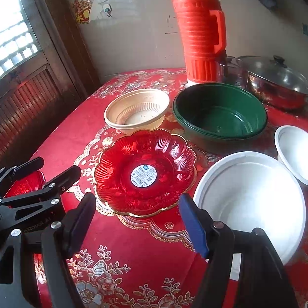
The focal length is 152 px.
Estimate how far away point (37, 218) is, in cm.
9.1
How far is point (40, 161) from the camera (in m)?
0.196
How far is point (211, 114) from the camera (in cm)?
29.7
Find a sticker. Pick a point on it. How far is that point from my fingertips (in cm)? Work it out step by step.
Where the fingertips would meet: at (138, 196), depth ≈ 12.9 cm
Sticker: at (144, 175), depth ≈ 24.6 cm
Ahead = object depth - fingertip depth = 24.6 - 12.9 = 11.7 cm
Right of the fingertips ≈ 1.1 cm
Down from the fingertips ≈ -0.2 cm
Total distance = √(ahead² + right² + down²) = √(11.7² + 1.1² + (-0.2)²) = 11.8 cm
